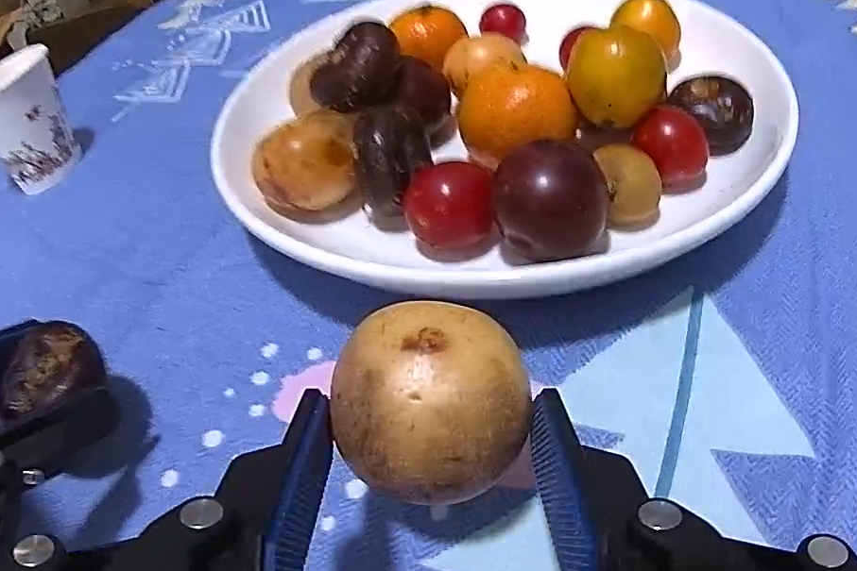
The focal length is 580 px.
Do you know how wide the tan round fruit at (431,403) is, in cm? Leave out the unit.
4.1
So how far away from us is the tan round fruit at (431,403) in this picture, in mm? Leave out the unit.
108
